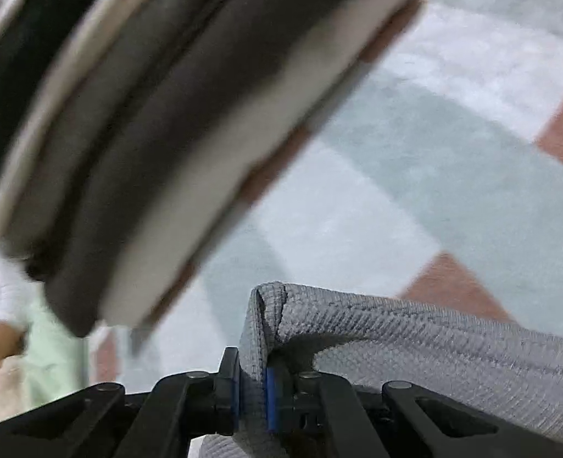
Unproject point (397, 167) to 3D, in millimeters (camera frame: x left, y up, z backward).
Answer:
(-62, 33, -211)

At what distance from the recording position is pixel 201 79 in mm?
233

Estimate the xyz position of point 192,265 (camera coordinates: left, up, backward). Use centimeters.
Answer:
(7.0, -2.9, -31.9)

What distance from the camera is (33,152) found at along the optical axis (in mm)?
222

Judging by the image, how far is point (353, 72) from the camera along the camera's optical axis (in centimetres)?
27.1

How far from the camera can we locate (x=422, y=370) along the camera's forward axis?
13.1 cm

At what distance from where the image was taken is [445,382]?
125 mm

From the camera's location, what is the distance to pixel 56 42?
0.204 metres

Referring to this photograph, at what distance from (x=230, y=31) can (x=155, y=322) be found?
0.767ft

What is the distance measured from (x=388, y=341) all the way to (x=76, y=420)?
0.353ft

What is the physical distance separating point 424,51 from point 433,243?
0.428 ft

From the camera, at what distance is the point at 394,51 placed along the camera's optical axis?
0.817 ft

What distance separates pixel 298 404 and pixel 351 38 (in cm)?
23.1

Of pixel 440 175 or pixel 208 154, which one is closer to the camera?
pixel 440 175

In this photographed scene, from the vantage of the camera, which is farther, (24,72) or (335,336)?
(24,72)

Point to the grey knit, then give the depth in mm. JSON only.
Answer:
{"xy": [449, 351], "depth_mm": 129}

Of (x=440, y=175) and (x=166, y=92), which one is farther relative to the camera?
(x=166, y=92)

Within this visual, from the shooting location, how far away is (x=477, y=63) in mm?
196
